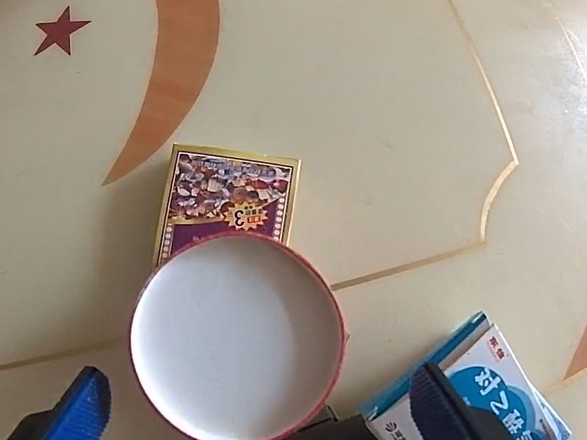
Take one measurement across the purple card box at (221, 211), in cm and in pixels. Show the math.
Physical span ≈ 5.9 cm
Opposite edges: (162, 203), (291, 221)
Span in the image = √((291 − 162)² + (221 − 203)²) = 130 px
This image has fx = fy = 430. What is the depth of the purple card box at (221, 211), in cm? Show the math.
Distance = focal length × physical span ÷ span in the image = 430 × 5.9 ÷ 130 = 19.5 cm
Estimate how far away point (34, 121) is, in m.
0.210
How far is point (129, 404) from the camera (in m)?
0.203
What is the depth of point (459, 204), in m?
0.215
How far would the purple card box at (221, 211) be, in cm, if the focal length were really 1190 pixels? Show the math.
Distance = focal length × physical span ÷ span in the image = 1190 × 5.9 ÷ 130 = 54.0 cm
